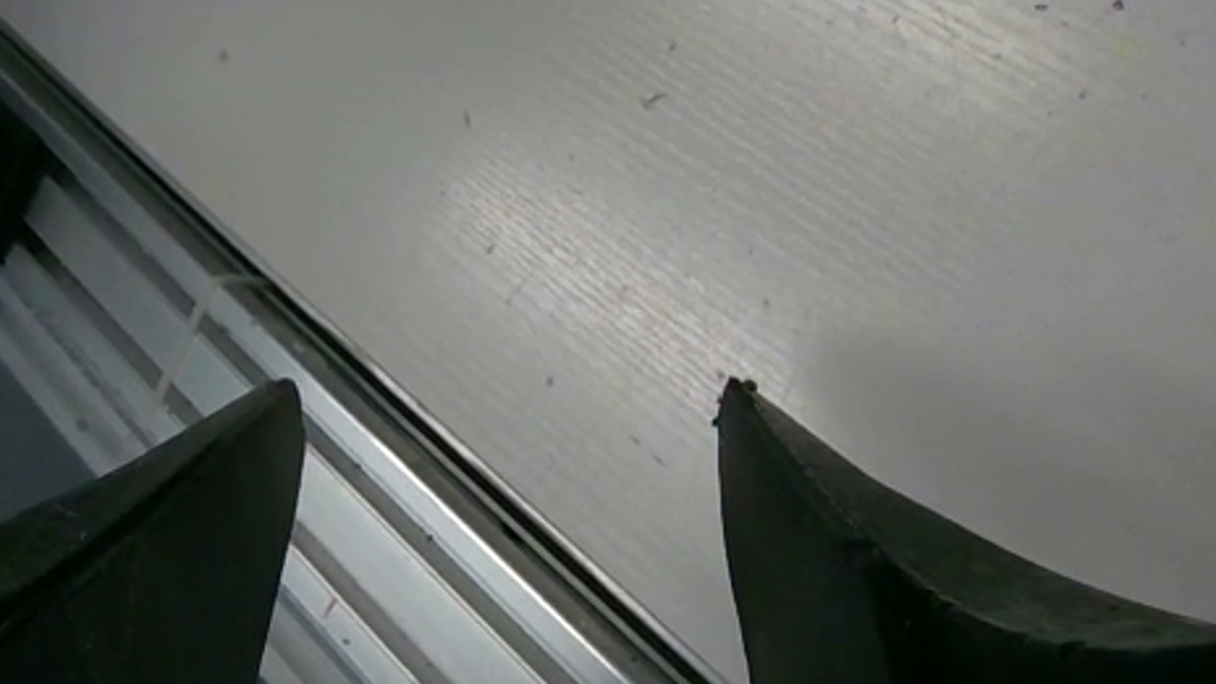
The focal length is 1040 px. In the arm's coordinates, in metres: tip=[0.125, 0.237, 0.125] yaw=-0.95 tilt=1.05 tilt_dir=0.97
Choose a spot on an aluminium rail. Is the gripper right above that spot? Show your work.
Aluminium rail: pixel (342, 554)
Spot straight below the gripper: (777, 389)
Gap right in the picture ≈ -0.134 m
Gap up in the picture ≈ -0.052 m
Picture right, in the arm's axes = (cos(yaw), sin(yaw)) = (cos(-0.95), sin(-0.95)) = (0.582, -0.813)
Picture up, in the arm's axes = (-sin(yaw), cos(yaw)) = (0.813, 0.582)
Move = gap right × picture right + gap up × picture up = -0.134 × (0.582, -0.813) + (-0.052) × (0.813, 0.582) = (-0.120, 0.079) m
New position = tip + move = (0.125, 0.237) + (-0.120, 0.079) = (0.005, 0.316) m
Distance to move = √((-0.120)² + 0.079²) = 0.144 m
Lined up (within 0.02 m)? 0.144 ≥ 0.02, so no
